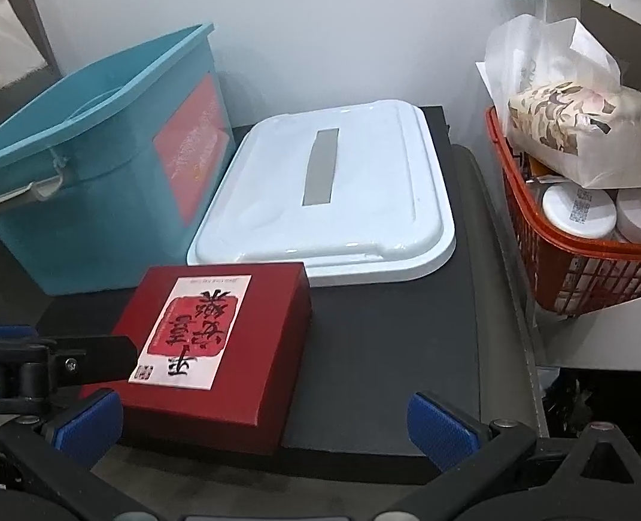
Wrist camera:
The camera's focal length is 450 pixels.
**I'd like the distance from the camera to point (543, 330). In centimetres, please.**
36.9 centimetres

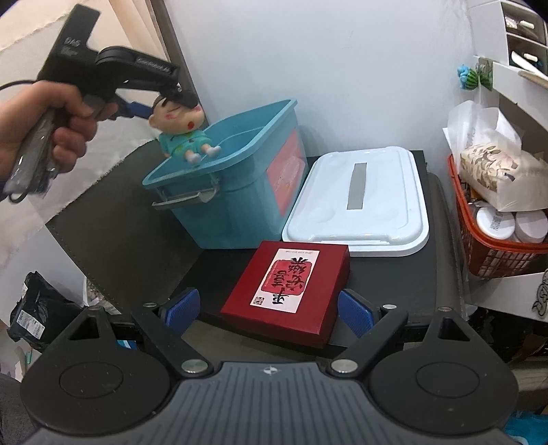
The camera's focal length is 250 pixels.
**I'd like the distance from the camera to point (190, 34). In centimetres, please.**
44.7 centimetres

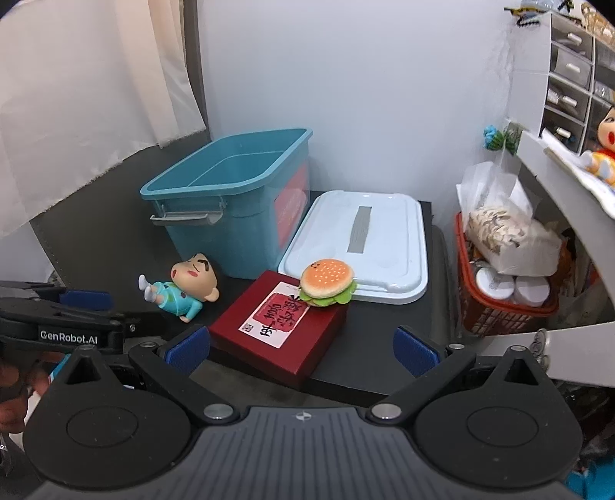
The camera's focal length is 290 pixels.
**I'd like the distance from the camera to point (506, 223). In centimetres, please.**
27.0 centimetres

